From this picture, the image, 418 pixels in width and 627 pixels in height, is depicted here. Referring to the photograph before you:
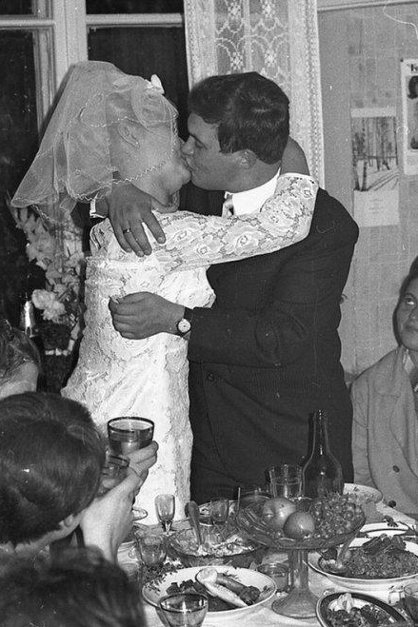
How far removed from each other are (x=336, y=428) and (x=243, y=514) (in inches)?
32.9

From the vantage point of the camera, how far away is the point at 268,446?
2.86 m

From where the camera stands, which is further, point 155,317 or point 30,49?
point 30,49

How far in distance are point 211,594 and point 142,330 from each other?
691mm

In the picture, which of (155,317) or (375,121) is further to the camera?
(375,121)

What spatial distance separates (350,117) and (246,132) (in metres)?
1.29

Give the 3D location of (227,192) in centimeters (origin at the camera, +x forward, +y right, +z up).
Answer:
(283, 5, 31)

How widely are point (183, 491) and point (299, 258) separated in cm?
65

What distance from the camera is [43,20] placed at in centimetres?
373

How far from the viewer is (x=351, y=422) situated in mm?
3066

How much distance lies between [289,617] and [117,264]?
958 mm

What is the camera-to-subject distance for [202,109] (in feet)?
8.79

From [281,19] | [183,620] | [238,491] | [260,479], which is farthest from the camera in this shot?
[281,19]

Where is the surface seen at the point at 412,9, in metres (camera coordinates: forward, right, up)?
(3.84, 0.72, 1.07)

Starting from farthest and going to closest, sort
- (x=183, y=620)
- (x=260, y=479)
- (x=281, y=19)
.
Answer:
(x=281, y=19) → (x=260, y=479) → (x=183, y=620)

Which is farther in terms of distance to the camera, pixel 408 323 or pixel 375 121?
pixel 375 121

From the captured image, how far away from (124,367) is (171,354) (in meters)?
0.12

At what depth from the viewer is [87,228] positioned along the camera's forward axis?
12.1 ft

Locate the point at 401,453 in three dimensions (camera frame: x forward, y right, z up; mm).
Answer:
(3218, 563, -409)

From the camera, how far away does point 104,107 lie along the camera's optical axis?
8.54ft

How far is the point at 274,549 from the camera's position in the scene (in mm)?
2309

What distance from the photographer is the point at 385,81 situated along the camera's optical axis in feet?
12.7

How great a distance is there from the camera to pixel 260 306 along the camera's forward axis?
2784 millimetres
